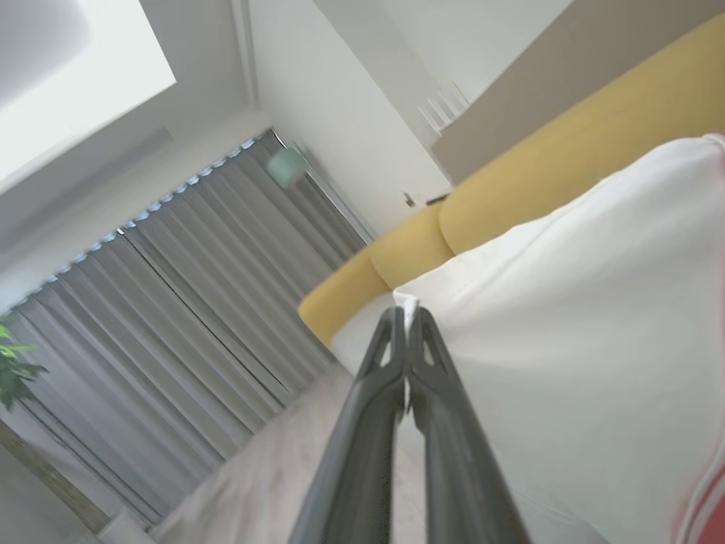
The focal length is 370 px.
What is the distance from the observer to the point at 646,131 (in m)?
0.597

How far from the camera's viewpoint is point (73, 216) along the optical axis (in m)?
3.110

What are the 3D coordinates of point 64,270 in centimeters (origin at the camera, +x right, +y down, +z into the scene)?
(-236.8, -0.6, 312.9)

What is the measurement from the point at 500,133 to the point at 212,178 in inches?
109.89

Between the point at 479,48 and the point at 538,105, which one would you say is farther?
the point at 479,48

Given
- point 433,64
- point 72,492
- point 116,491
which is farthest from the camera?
point 116,491

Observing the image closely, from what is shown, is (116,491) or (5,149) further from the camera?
(116,491)

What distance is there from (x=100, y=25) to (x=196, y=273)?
187.5 centimetres

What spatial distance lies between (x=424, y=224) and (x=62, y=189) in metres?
2.704

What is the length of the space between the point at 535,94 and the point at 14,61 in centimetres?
223.1

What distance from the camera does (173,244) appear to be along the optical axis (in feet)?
10.830

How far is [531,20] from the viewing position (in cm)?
117.5

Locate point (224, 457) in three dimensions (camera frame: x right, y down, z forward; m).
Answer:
(-1.181, 1.597, 3.208)

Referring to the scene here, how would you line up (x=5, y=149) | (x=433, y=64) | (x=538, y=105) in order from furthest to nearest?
(x=5, y=149) > (x=433, y=64) > (x=538, y=105)

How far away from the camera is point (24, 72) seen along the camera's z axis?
1.832 m

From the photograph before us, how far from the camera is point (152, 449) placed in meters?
3.123

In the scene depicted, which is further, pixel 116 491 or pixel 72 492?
pixel 116 491

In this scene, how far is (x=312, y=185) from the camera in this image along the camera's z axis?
3.566 m

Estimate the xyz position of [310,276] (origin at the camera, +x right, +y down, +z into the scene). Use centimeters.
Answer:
(-47.5, 4.0, 347.9)

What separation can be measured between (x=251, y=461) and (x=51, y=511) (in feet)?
4.069

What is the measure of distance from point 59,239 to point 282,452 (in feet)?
8.093

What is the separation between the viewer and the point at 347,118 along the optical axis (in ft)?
7.191

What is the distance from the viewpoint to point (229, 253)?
11.055 feet
